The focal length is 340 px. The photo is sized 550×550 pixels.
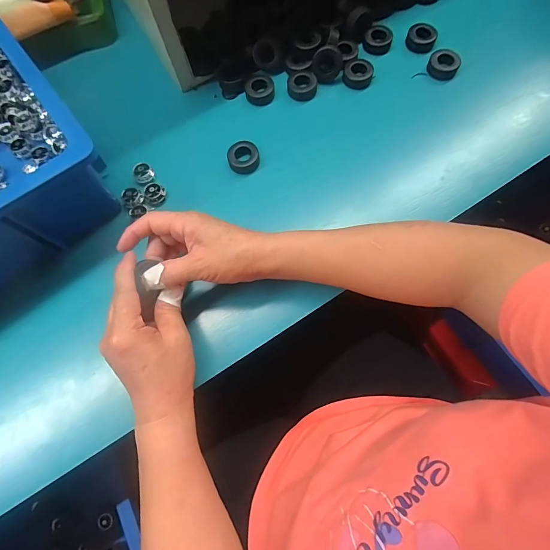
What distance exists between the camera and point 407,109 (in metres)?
0.450

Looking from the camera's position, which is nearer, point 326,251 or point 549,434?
point 549,434

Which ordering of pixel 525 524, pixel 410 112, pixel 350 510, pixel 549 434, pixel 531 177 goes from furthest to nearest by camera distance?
pixel 531 177, pixel 410 112, pixel 350 510, pixel 549 434, pixel 525 524

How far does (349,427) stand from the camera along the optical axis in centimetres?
41.3

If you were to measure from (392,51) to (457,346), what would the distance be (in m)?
0.479

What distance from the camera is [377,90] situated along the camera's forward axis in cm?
46.1

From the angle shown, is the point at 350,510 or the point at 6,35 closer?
the point at 350,510

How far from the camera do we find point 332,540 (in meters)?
0.259

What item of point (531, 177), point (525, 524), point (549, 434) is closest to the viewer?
point (525, 524)

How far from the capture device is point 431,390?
0.447 meters

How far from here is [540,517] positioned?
0.177 meters

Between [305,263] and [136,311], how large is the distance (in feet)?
0.507

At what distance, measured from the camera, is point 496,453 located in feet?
0.721

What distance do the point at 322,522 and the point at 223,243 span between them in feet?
0.822

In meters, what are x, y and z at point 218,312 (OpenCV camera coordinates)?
(-0.060, 0.040, 0.364)

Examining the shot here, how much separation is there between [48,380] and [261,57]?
47.4cm

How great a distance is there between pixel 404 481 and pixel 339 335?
0.285 m

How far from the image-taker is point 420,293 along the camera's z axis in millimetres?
317

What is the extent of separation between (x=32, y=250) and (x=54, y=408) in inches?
6.29

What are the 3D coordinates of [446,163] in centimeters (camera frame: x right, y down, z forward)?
(21.2, -13.8, 41.9)

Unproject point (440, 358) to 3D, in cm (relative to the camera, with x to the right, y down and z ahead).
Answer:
(30.7, 15.6, 62.9)

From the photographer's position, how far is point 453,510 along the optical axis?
0.213 m

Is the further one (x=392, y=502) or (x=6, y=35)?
(x=6, y=35)
